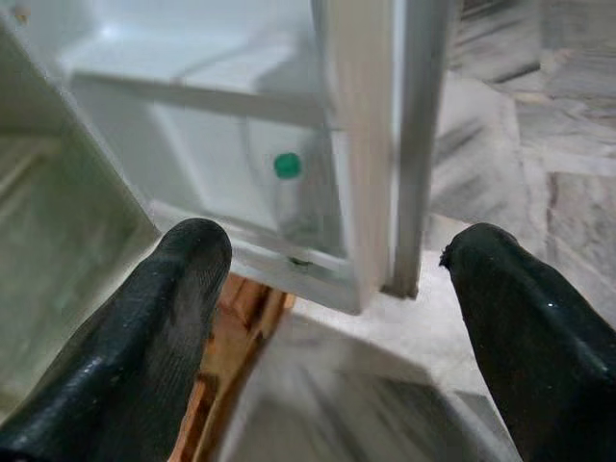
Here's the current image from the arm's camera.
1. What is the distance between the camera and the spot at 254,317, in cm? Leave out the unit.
83.4
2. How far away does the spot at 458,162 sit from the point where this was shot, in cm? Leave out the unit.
109.0
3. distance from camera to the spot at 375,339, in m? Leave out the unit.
0.811
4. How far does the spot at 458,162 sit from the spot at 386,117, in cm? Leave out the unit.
82.0
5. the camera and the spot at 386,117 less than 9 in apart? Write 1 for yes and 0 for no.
0
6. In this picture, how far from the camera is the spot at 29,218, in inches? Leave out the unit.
20.9
